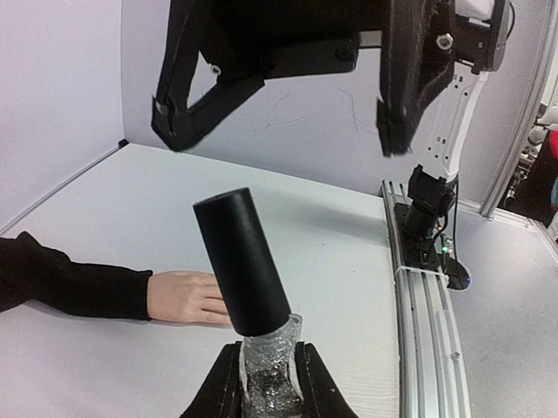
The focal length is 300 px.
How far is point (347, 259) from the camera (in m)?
0.487
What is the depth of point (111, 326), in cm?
32.2
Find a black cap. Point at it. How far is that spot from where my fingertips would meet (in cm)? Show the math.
Where the fingertips would meet: pixel (272, 353), depth ≈ 9.4 cm
Black cap: pixel (255, 296), depth ≈ 7.3 cm
Ahead = object depth − fingertip depth = 7.3 − 9.4 = -2.1 cm
Right of the fingertips ≈ -0.4 cm
Down from the fingertips ≈ -2.8 cm
Total distance = √(ahead² + right² + down²) = √((-2.1)² + (-0.4)² + (-2.8)²) = 3.5 cm
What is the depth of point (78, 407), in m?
0.224
